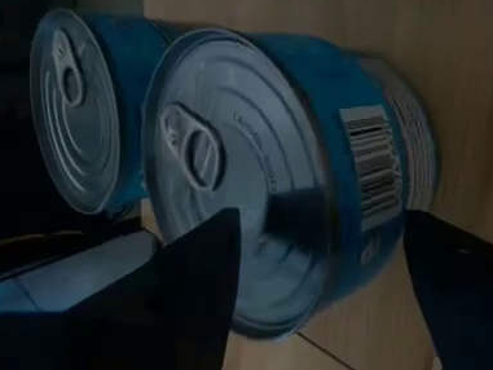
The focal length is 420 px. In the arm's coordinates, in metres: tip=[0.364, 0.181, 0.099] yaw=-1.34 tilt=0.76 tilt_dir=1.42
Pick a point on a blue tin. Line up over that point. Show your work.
Blue tin: at (277, 175)
Where the gripper would land: (330, 231)
Error right in the picture ≈ -0.009 m
Error up in the picture ≈ 0.015 m
Picture right, in the arm's axes = (cos(yaw), sin(yaw)) = (cos(-1.34), sin(-1.34)) = (0.229, -0.973)
Picture up, in the arm's axes = (-sin(yaw), cos(yaw)) = (0.973, 0.229)
Move = error right × picture right + error up × picture up = -0.009 × (0.229, -0.973) + 0.015 × (0.973, 0.229) = (0.013, 0.012) m
New position = tip + move = (0.364, 0.181) + (0.013, 0.012) = (0.377, 0.193) m
Distance to move = √(0.013² + 0.012²) = 0.018 m
Lined up before the move (within 0.02 m)? 0.018 < 0.02, so yes
